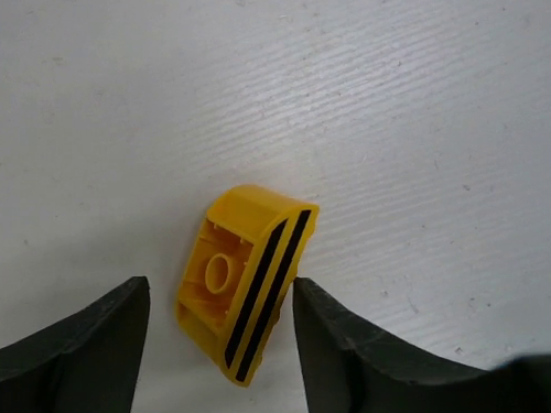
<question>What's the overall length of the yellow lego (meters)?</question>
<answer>0.057 m</answer>
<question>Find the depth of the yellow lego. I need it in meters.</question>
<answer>0.132 m</answer>
